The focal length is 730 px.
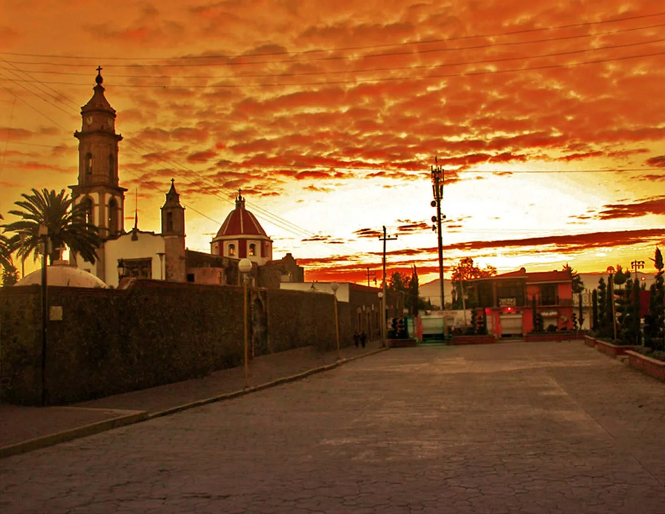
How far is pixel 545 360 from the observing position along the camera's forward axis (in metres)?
29.4

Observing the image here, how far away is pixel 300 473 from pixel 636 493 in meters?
3.47

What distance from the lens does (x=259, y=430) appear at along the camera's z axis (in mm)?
11805

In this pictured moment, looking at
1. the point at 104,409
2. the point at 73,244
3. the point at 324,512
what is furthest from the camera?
the point at 73,244

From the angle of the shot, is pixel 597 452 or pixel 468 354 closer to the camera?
pixel 597 452

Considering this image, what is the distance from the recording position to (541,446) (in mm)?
9578

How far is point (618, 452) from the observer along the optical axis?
9000 mm

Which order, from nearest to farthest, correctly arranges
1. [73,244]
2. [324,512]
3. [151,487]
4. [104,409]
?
[324,512]
[151,487]
[104,409]
[73,244]

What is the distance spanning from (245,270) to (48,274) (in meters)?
10.1

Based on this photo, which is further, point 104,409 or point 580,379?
point 580,379

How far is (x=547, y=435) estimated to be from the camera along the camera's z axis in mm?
10508

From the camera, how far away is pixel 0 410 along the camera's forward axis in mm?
14484

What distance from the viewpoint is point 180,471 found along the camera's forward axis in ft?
27.7

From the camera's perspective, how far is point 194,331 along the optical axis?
74.0ft

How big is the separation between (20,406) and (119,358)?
3181 mm

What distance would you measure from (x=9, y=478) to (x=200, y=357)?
14.5 meters

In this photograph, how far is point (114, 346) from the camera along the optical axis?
58.1 feet

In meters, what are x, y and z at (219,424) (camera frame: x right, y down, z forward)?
(-2.00, 2.96, 12.90)

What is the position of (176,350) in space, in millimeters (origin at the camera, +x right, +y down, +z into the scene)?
(-4534, 2730, 21188)

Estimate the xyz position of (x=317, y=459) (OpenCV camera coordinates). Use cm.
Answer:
(-18, 251, 903)

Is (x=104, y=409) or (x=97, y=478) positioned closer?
(x=97, y=478)

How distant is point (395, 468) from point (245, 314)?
12.5 meters

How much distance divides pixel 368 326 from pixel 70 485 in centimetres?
5668
